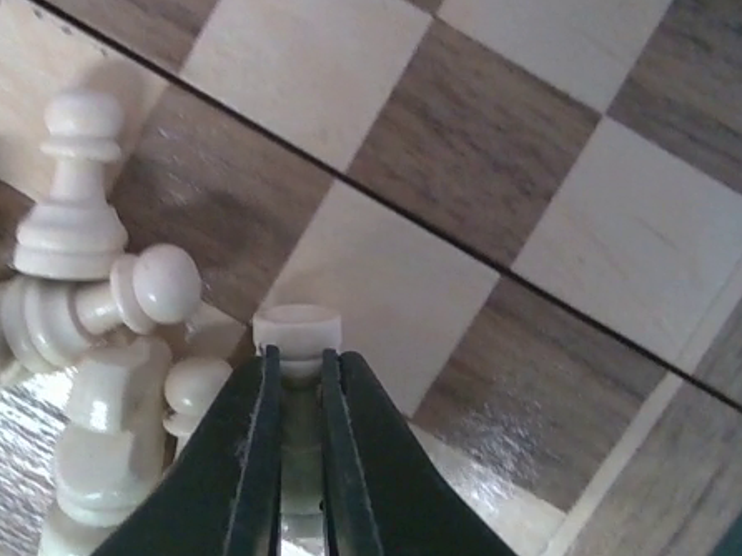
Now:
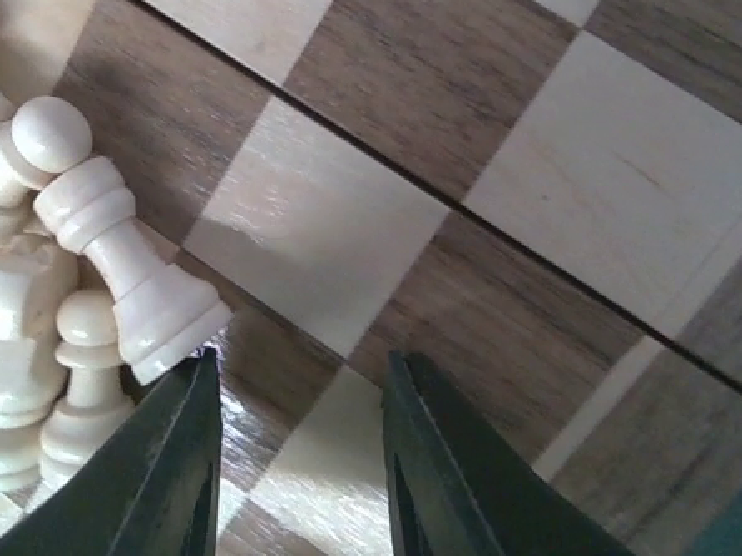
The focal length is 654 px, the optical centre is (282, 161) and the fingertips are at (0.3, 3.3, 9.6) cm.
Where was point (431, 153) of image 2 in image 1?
[483, 227]
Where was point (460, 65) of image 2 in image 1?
[504, 149]
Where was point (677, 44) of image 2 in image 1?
[682, 126]
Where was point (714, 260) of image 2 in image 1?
[719, 304]
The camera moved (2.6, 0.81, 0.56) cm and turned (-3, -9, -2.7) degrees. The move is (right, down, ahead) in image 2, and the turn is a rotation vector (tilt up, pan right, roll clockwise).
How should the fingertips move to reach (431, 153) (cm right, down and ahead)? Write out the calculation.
Same point in image 1: (483, 227)
Lens distortion: small
Without the rotation = (483, 227) rotated by (3, 9, 2.7) degrees = (598, 208)
Parallax in x = 598 - 431 = 167 px
Pixels from centre = 598 - 282 = 316 px
Depth = (focal length × move right - pixels from centre × move ahead) / parallax = (654 × 2.6 - 316 × 0.56) / 167 = (1700.4 - 176.96) / 167 = 1523.44 / 167 = 9.1 cm
Right of the camera = (x - centre x) × depth / focal length = (431 - 282) × 9.1 / 654 = 2.1 cm
Down from the camera = (y - centre y) × depth / focal length = (153 - 161) × 9.1 / 654 = -0.1 cm
From the fingertips = (right, down, depth) - fingertips = (2.1, -0.1, 9.1) - (0.3, 3.3, 9.6) = (1.8, -3.4, -0.5) cm
Would closing now pinch that exact spot? no
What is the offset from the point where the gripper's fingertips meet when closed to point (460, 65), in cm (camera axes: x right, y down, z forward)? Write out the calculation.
Same point in image 1: (504, 149)
Lens distortion: small
Without the rotation = (504, 149) rotated by (3, 9, 2.7) degrees = (628, 126)
Parallax in x = 628 - 460 = 168 px
Pixels from centre = 628 - 282 = 346 px
Depth = (focal length × move right - pixels from centre × move ahead) / parallax = (654 × 2.6 - 346 × 0.56) / 168 = (1700.4 - 193.76) / 168 = 1506.64 / 168 = 9.0 cm
Right of the camera = (x - centre x) × depth / focal length = (460 - 282) × 9.0 / 654 = 2.4 cm
Down from the camera = (y - centre y) × depth / focal length = (65 - 161) × 9.0 / 654 = -1.3 cm
From the fingertips = (right, down, depth) - fingertips = (2.4, -1.3, 9.0) - (0.3, 3.3, 9.6) = (2.1, -4.6, -0.6) cm
Would closing now pinch that exact spot? no
